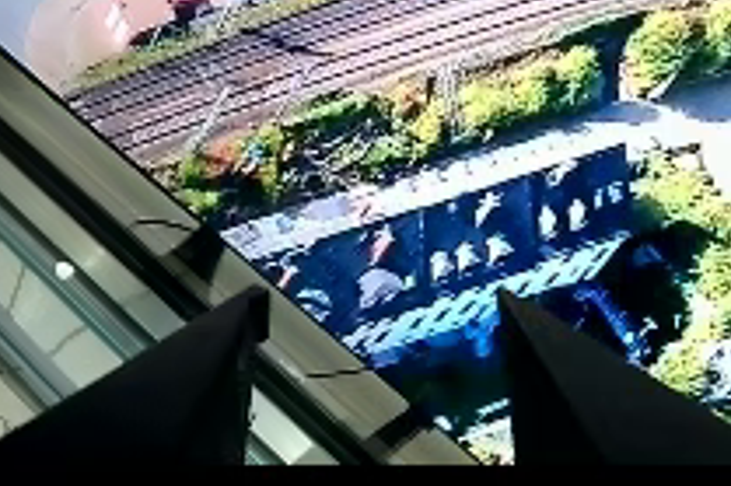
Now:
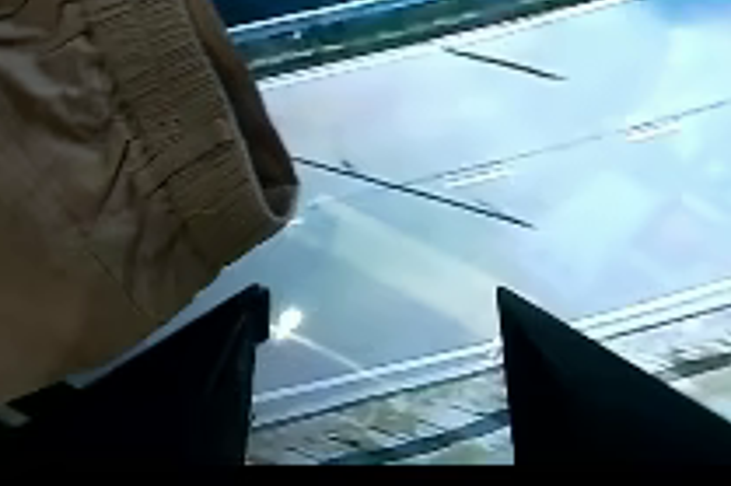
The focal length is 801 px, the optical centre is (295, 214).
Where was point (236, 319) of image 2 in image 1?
on the gripper
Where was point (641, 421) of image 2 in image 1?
on the gripper
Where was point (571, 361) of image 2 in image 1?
on the gripper
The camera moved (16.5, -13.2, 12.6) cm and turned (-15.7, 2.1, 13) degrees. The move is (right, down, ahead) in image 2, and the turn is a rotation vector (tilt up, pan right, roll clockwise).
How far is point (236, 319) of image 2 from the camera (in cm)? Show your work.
Match in image 1: it moves with the camera, so can't triangulate
Depth ≈ 14.9 cm
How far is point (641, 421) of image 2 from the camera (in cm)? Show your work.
Match in image 1: it moves with the camera, so can't triangulate
Depth ≈ 10.6 cm
